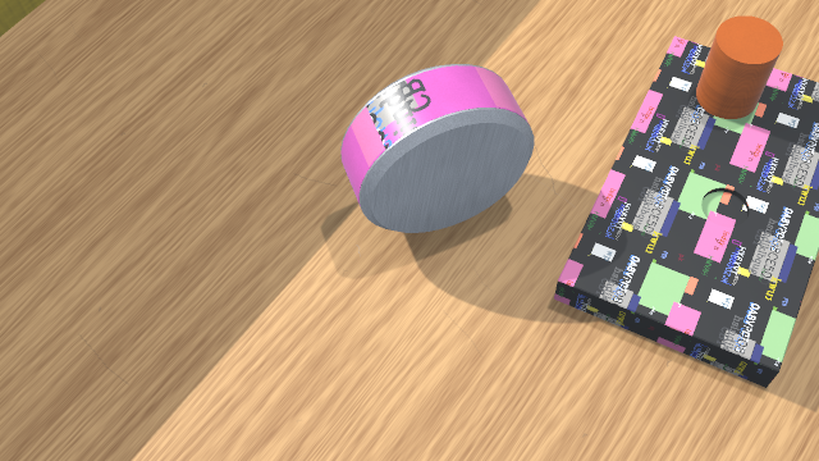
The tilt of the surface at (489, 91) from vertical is 55 deg.
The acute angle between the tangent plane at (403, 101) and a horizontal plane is 18 deg.
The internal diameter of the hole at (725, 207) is 22mm.
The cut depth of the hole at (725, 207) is 3mm.
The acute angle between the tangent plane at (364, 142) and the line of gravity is 37 deg.
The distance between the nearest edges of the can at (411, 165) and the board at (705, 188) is 37mm.
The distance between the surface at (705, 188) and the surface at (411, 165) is 146mm.
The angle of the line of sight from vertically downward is 31 deg.
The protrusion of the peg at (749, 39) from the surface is 41mm.
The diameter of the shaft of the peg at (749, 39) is 30mm.
